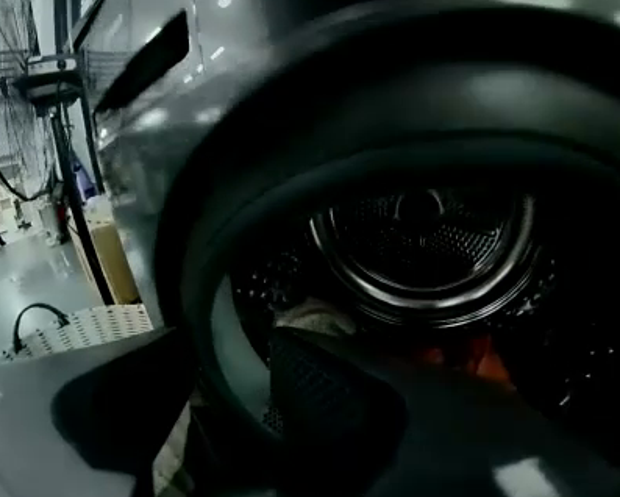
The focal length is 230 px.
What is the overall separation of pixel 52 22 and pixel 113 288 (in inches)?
177.77

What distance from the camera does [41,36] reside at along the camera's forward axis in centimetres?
105.9

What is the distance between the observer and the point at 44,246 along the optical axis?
5.796 ft

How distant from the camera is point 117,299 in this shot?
2.733 ft

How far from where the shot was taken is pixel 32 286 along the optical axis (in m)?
1.024

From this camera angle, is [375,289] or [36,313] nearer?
[375,289]

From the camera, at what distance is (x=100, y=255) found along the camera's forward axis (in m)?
0.736

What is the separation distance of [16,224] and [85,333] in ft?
15.890

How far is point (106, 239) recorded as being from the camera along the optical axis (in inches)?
29.50

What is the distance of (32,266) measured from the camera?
4.245 ft

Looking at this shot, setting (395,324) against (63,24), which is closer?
(395,324)

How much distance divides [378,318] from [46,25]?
16.862 feet

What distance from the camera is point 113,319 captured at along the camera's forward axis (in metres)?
0.397

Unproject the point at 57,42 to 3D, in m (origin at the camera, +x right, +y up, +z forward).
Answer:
(-3.450, 2.997, 1.294)

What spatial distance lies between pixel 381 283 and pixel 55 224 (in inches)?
132.90

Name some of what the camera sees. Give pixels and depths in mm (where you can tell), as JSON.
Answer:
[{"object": "pedestal fan", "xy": [3, 78]}, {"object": "drum", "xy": [433, 241], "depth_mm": 544}]

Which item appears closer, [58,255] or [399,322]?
[399,322]

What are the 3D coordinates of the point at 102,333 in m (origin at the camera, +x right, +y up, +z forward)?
(-0.440, -0.214, 0.386)
